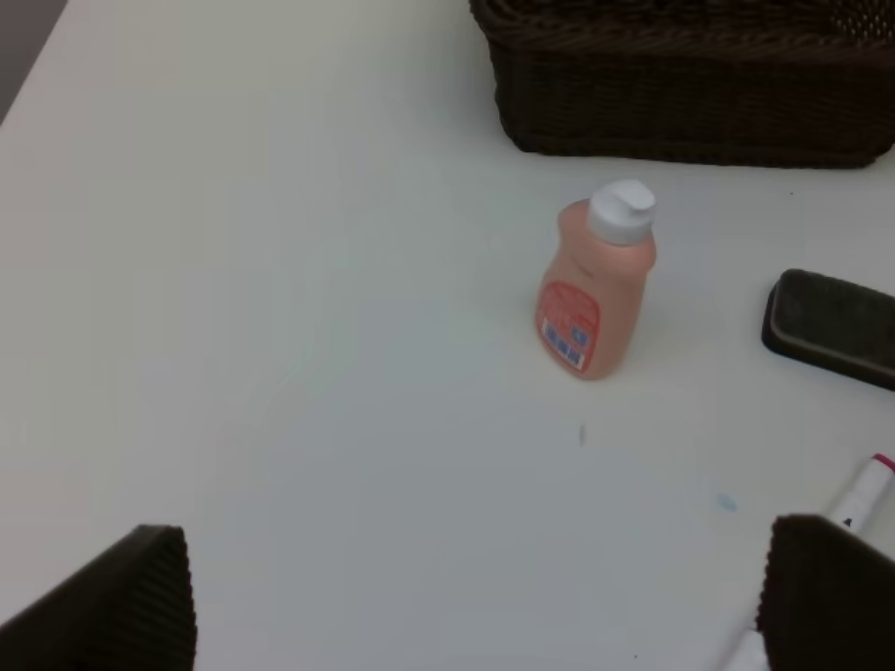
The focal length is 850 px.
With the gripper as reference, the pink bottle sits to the right.
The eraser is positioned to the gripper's right.
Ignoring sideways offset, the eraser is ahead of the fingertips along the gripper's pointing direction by 30.1 centimeters.
